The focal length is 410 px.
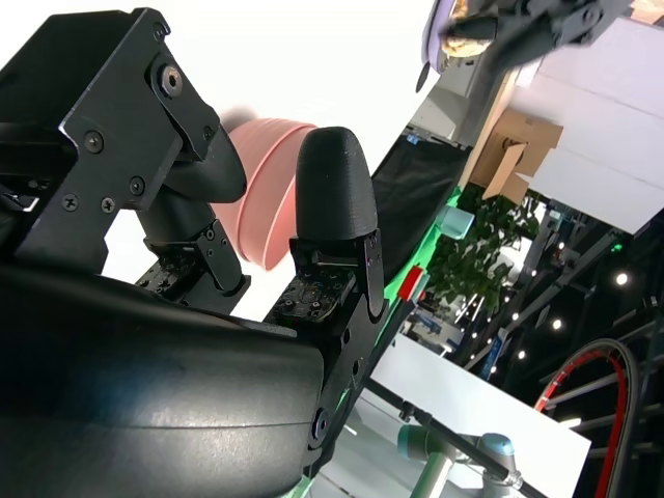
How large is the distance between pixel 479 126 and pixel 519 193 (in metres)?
0.573

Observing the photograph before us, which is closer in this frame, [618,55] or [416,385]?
[618,55]

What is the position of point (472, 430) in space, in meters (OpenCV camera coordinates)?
(0.676, 0.877, 1.996)

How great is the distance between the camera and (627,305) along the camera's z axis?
4.229 meters

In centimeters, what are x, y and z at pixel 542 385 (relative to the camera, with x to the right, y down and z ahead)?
(251.6, 162.7, 492.9)

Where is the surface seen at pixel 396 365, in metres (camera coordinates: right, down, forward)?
(0.329, 0.606, 2.172)

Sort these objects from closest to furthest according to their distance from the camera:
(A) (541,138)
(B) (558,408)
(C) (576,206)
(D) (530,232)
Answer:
(A) (541,138), (C) (576,206), (D) (530,232), (B) (558,408)

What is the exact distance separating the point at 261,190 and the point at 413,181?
87.7cm

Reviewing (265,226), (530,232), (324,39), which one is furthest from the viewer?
(530,232)

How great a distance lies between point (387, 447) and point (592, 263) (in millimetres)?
4111

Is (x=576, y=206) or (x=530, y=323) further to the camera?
(x=530, y=323)

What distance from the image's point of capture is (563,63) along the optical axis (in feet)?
6.022

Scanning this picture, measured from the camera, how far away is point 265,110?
35.1 centimetres

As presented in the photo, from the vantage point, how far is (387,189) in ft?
3.596

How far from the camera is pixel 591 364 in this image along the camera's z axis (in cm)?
449.8

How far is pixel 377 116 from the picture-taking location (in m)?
0.630

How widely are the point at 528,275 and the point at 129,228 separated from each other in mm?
5341

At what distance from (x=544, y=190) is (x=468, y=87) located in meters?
0.931

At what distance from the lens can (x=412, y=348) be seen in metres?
2.197

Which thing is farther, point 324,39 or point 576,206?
point 576,206

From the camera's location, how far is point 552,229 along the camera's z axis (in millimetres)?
4906

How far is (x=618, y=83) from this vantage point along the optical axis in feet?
5.883

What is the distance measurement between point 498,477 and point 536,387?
15.458 feet
